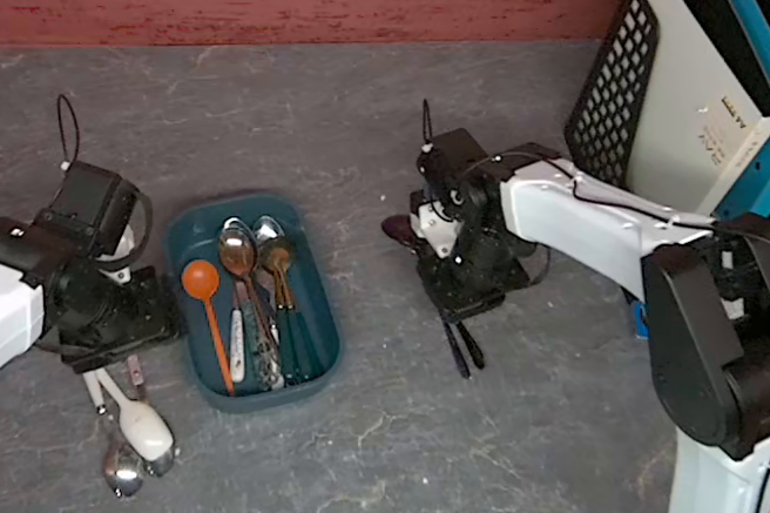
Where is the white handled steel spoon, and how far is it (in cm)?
(123, 473), 85.4 cm
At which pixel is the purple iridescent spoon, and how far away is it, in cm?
(406, 227), 96.8 cm
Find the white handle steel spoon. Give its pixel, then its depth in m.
(238, 249), 0.990 m
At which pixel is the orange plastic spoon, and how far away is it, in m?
(202, 281), 0.982 m
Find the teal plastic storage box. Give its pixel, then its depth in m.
(194, 227), 0.965 m
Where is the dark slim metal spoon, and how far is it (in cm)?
(453, 341), 95.2 cm
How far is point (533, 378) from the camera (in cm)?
92.7
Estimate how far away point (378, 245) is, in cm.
103.1
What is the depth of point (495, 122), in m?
1.16
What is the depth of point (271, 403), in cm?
89.5
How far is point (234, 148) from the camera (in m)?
1.12
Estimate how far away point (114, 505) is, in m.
0.84
